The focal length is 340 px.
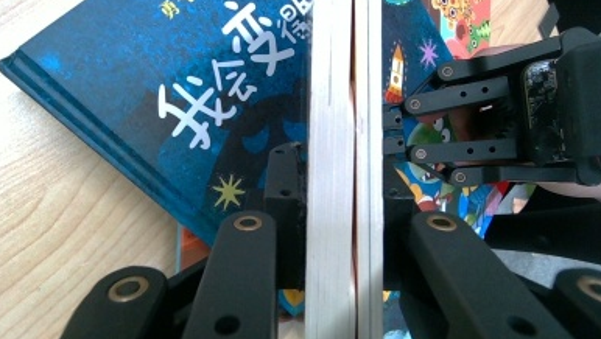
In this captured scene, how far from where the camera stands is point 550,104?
0.162 meters

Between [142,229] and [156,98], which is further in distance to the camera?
[142,229]

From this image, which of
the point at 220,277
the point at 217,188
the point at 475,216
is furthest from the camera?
the point at 475,216

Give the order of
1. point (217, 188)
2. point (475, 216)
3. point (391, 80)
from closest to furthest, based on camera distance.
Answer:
point (217, 188), point (391, 80), point (475, 216)

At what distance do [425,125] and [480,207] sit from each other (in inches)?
3.58

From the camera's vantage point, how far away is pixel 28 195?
0.480 ft

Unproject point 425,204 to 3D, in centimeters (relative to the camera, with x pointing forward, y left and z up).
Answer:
(24.1, -8.8, -2.5)

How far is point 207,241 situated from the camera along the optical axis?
161 millimetres

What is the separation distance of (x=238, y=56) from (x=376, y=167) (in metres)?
0.115

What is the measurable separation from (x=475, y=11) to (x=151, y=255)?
1.011 feet

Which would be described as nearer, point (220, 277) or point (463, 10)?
point (220, 277)

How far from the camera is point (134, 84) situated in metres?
0.143

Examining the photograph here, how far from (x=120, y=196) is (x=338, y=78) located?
5.39 inches

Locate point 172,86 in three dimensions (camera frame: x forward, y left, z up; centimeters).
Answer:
(15.1, 5.8, 3.8)

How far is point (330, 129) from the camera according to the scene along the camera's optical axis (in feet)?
0.254

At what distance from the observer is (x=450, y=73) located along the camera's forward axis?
0.601ft

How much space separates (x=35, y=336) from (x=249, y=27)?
0.177 meters

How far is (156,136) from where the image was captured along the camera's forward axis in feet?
0.484

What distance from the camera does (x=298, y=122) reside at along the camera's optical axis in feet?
0.610

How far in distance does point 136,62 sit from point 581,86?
19.0 centimetres

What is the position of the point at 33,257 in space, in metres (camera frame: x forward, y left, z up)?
(0.148, 0.120, -0.040)

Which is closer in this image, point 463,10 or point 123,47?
point 123,47

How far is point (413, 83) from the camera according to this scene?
233 mm
